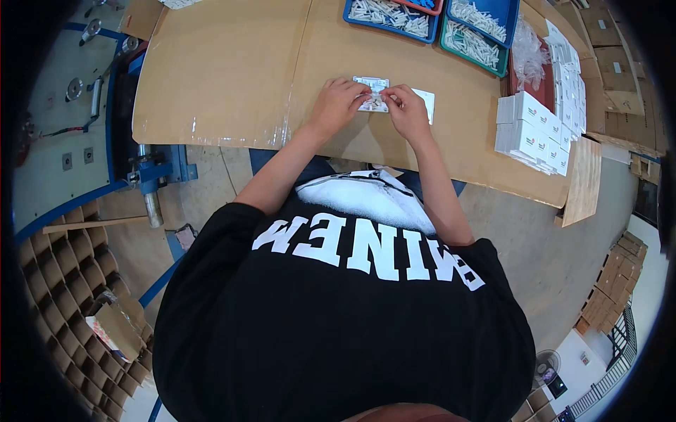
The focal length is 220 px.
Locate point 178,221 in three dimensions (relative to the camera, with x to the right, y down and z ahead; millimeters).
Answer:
(-1220, 130, 1255)

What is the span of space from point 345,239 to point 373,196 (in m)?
0.109

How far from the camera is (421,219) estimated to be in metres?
0.329

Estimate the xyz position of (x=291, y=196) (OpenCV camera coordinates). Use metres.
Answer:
(-0.096, -0.014, 0.395)

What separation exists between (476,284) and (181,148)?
62.32 inches

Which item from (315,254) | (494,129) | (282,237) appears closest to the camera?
(315,254)

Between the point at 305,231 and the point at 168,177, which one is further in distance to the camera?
the point at 168,177

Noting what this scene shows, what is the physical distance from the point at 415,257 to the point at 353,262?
0.079 metres

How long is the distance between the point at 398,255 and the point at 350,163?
1.035 metres

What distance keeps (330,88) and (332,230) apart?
293 mm

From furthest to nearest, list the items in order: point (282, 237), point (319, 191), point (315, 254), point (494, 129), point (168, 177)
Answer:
point (168, 177) → point (494, 129) → point (319, 191) → point (282, 237) → point (315, 254)

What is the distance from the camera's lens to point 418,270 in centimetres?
22.3

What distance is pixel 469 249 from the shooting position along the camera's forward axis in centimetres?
35.4

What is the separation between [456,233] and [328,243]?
10.81 inches

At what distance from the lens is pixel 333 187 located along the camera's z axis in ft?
1.125

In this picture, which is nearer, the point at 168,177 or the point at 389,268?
the point at 389,268

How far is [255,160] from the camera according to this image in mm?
555

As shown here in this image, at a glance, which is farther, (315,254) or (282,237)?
(282,237)

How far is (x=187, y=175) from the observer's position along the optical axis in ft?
3.772

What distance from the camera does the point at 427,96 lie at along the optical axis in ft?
1.543

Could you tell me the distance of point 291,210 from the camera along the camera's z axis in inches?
14.13

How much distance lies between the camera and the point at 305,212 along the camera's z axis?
0.316 meters

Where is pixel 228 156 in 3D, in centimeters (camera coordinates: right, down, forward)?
(-70.3, -29.2, 116.8)
